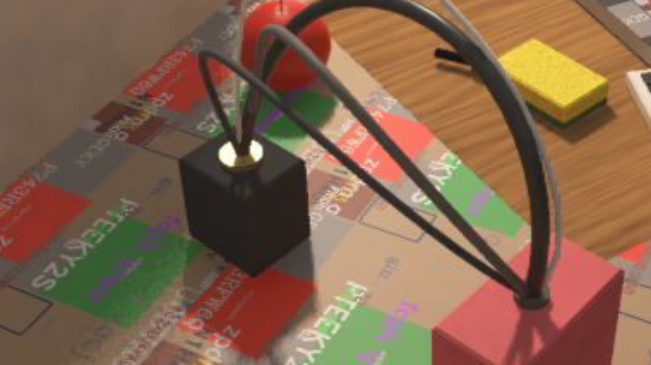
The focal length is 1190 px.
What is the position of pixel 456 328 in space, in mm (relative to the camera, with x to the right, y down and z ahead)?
(75, 83, 683)

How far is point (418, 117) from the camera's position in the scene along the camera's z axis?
1007 millimetres

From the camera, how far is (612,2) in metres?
1.092

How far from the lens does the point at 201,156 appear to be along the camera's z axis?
33.87 inches

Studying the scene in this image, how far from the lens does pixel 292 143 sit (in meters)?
0.990

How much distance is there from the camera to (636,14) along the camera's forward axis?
1.075 metres

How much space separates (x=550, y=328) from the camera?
0.679 metres

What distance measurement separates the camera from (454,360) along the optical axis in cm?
68.6

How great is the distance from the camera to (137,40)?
4.046 feet

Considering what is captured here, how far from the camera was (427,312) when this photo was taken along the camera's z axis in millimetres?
839
